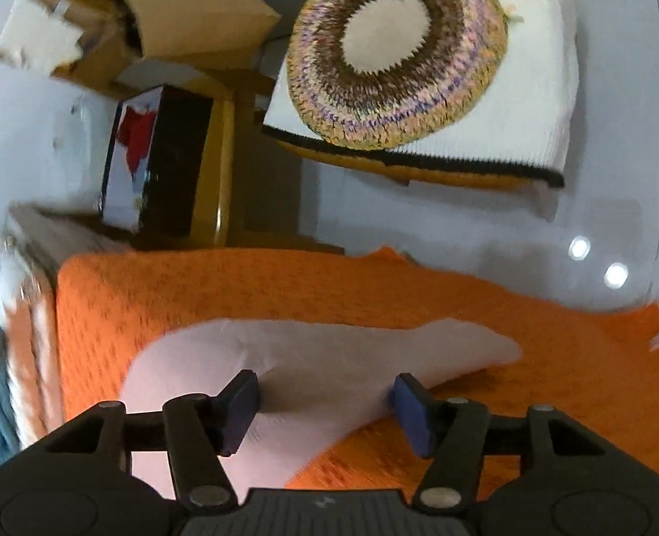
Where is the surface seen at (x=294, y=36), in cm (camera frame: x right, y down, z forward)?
(-5.8, -38.8, 57.4)

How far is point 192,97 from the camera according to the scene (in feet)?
2.295

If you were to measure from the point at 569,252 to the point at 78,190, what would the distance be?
1148mm

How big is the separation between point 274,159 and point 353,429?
0.996 meters

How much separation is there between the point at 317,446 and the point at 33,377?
0.364m

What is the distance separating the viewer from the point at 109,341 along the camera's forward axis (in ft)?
0.726

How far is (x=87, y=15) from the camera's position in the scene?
1.672ft

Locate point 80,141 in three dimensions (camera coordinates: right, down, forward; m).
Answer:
(-0.619, -0.324, 0.805)

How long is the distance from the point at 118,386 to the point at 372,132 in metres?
0.409

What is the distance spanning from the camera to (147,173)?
687 mm

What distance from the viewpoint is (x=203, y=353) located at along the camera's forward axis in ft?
0.545

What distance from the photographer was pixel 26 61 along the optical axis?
614mm

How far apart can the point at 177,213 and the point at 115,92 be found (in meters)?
0.398

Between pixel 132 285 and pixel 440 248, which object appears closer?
pixel 132 285

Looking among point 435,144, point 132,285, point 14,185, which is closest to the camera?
point 132,285

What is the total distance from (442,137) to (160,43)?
40.0 centimetres

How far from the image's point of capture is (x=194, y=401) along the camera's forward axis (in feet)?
0.298

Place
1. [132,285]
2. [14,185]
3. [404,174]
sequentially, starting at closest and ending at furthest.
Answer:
[132,285], [404,174], [14,185]

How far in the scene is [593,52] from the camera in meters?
0.634

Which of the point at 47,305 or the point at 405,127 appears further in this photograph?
the point at 405,127

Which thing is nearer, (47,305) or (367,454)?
(367,454)

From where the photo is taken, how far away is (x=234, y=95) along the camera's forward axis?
0.727 m

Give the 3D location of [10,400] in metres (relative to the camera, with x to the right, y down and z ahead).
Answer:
(-0.338, 0.134, 0.296)
